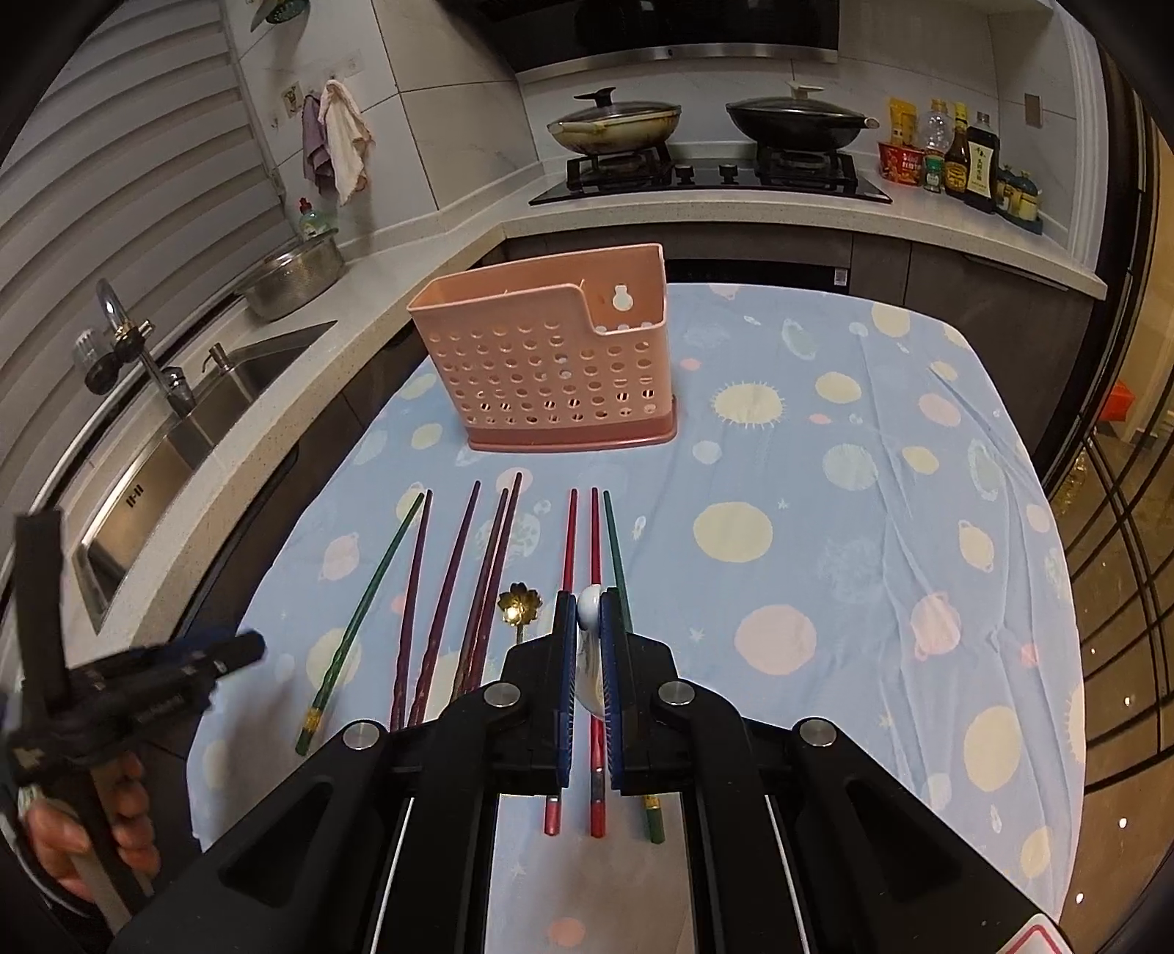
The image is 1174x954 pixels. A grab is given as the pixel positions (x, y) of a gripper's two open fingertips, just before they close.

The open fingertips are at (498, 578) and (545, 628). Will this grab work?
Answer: Yes

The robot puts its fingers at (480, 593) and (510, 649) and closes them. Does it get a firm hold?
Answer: No

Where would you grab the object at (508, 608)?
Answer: [[502, 580], [535, 633]]

